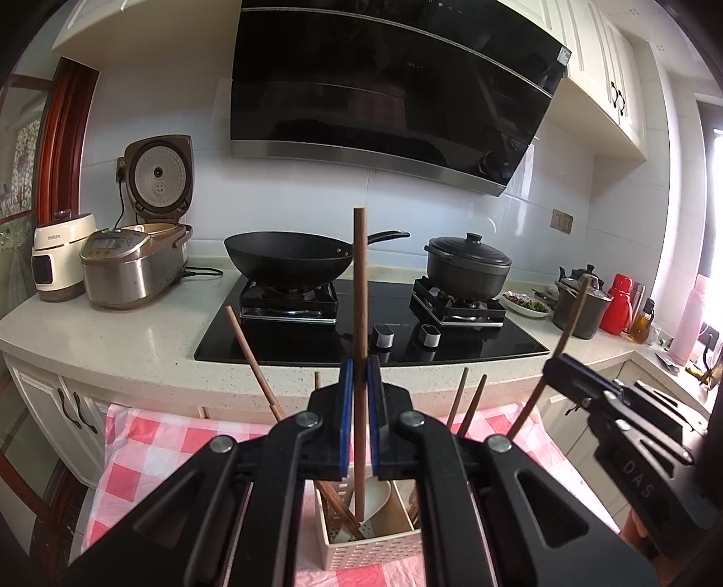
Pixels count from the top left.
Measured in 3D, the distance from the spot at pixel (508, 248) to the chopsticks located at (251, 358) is 115.2 cm.
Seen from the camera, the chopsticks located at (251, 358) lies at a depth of 18.8 cm.
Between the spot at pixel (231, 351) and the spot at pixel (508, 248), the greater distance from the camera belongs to the spot at pixel (508, 248).
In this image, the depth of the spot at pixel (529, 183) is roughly 96.5 cm.
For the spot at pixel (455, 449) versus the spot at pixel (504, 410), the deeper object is the spot at pixel (504, 410).
